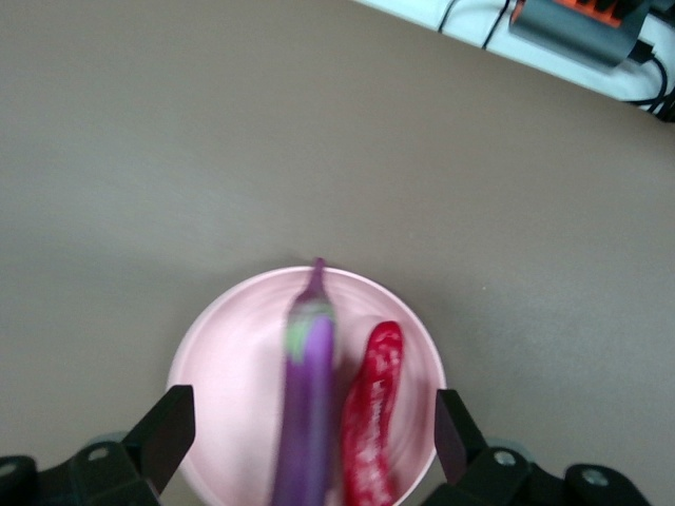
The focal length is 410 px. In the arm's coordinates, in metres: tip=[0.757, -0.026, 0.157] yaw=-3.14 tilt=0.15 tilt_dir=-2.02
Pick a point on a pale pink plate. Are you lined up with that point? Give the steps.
Pale pink plate: pixel (228, 357)
Where the gripper would land: (315, 359)
Offset right in the image ≈ -0.066 m
Offset up in the image ≈ -0.006 m
Image right, in the arm's axes = (cos(yaw), sin(yaw)) = (cos(-3.14), sin(-3.14)) = (-1.000, -0.002)
Image up, in the arm's axes = (-sin(yaw), cos(yaw)) = (0.002, -1.000)
Move = offset right × image right + offset up × image up = -0.066 × (-1.000, -0.002) + (-0.006) × (0.002, -1.000) = (0.066, 0.006) m
New position = tip + move = (0.757, -0.026) + (0.066, 0.006) = (0.823, -0.020) m
Length of the move = √(0.066² + 0.006²) = 0.066 m
Lined up (within 0.02 m)? 0.066 ≥ 0.02, so no
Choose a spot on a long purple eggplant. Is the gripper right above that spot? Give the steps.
Long purple eggplant: pixel (308, 405)
Where the gripper would land: (315, 359)
Offset right in the image ≈ -0.005 m
Offset up in the image ≈ -0.029 m
Image right, in the arm's axes = (cos(yaw), sin(yaw)) = (cos(-3.14), sin(-3.14)) = (-1.000, -0.002)
Image up, in the arm's axes = (-sin(yaw), cos(yaw)) = (0.002, -1.000)
Move = offset right × image right + offset up × image up = -0.005 × (-1.000, -0.002) + (-0.029) × (0.002, -1.000) = (0.005, 0.029) m
New position = tip + move = (0.757, -0.026) + (0.005, 0.029) = (0.762, 0.003) m
Length of the move = √(0.005² + 0.029²) = 0.029 m
Lined up (within 0.02 m)? 0.029 ≥ 0.02, so no
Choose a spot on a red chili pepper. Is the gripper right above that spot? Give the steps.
Red chili pepper: pixel (370, 411)
Where the gripper would land: (315, 359)
Offset right in the image ≈ 0.037 m
Offset up in the image ≈ -0.038 m
Image right, in the arm's axes = (cos(yaw), sin(yaw)) = (cos(-3.14), sin(-3.14)) = (-1.000, -0.002)
Image up, in the arm's axes = (-sin(yaw), cos(yaw)) = (0.002, -1.000)
Move = offset right × image right + offset up × image up = 0.037 × (-1.000, -0.002) + (-0.038) × (0.002, -1.000) = (-0.037, 0.038) m
New position = tip + move = (0.757, -0.026) + (-0.037, 0.038) = (0.720, 0.012) m
Length of the move = √((-0.037)² + 0.038²) = 0.053 m
Lined up (within 0.02 m)? 0.053 ≥ 0.02, so no
